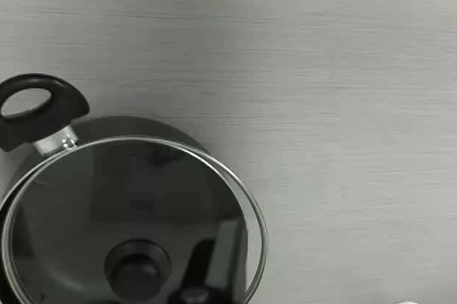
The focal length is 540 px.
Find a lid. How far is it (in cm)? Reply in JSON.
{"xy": [124, 243], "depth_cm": 48.8}
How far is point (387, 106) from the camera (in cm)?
65.9
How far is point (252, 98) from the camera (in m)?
0.605
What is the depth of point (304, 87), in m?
0.617
